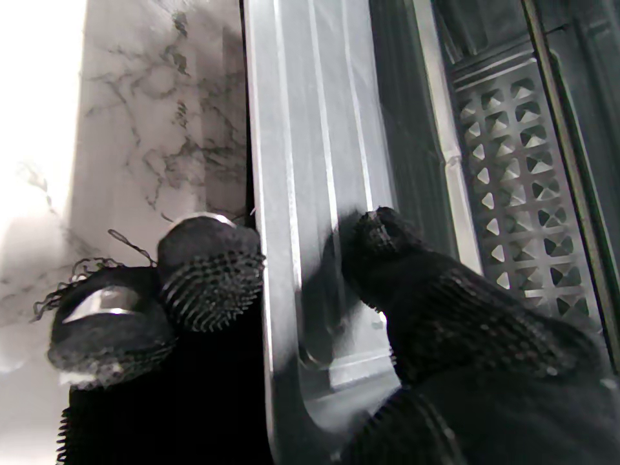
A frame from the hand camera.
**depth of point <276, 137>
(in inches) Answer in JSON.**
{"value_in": 3.6}

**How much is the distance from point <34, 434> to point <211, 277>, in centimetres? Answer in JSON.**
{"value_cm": 9.4}

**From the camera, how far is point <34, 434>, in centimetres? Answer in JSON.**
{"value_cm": 10.3}

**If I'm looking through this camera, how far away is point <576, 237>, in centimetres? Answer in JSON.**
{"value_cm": 24.5}

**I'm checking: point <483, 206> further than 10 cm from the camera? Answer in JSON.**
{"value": true}

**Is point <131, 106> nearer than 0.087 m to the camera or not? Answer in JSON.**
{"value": false}

